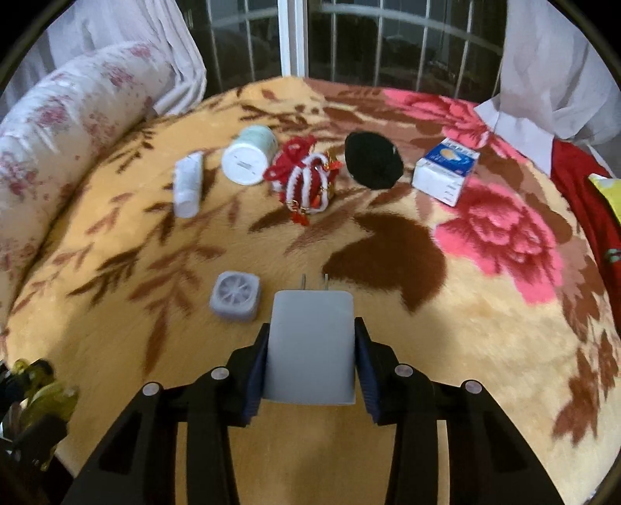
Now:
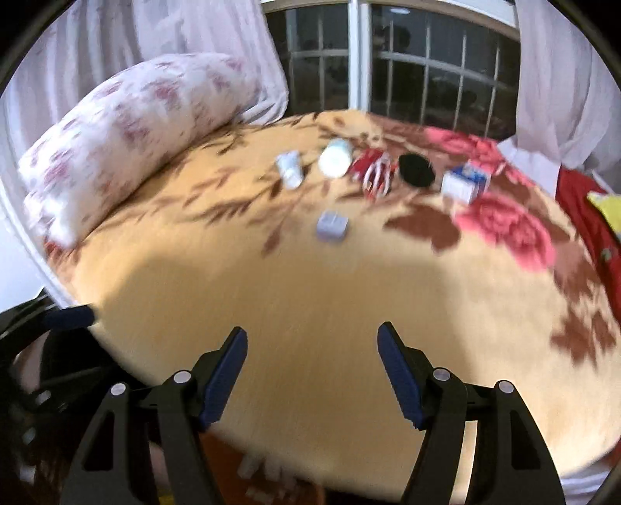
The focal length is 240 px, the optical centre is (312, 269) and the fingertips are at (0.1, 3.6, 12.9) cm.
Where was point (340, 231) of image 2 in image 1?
[247, 306]
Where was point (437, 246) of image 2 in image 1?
[411, 298]
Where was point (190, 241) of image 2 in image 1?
[75, 336]
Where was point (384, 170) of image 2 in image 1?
[320, 170]
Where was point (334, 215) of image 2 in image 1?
[236, 278]
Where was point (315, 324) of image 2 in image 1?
out of view
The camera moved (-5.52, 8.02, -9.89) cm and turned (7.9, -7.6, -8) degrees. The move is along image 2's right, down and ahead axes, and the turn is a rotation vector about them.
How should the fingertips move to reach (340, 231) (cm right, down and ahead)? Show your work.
Match in image 1: (247, 306)
Lens distortion: small
With the camera's turn undone = (247, 306) rotated by (-7.9, 7.6, 8) degrees = (272, 332)
Disparity in y = 332 - 231 = 101 px
Pixels from centre = 332 - 269 = 63 px
Depth = (focal length * move down - pixels from centre * move ahead) / disparity = (240 * 8.02 - 63 * (-9.89)) / 101 = (1924.8 - (-623.07)) / 101 = 2547.87 / 101 = 25.2 cm
Right of the camera = (x - centre x) * depth / focal length = (340 - 312) * 25.2 / 240 = 2.9 cm
Down from the camera = (y - centre y) * depth / focal length = (231 - 269) * 25.2 / 240 = -4.0 cm
Offset = (right, down, depth) - fingertips = (2.9, -4.0, 25.2) - (0.1, 3.6, 12.9) = (2.8, -7.6, 12.3) cm
Would closing now pinch that exact spot? no
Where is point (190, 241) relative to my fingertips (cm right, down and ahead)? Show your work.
Match in image 1: (75, 336)
Lens distortion: too large to triangulate
Depth by eye ≈ 23.4 cm
Right of the camera ≈ -13.3 cm
Down from the camera ≈ -3.1 cm
Offset = (right, down, depth) - fingertips = (-13.3, -3.1, 23.4) - (0.1, 3.6, 12.9) = (-13.4, -6.7, 10.5) cm
Would closing now pinch that exact spot? no
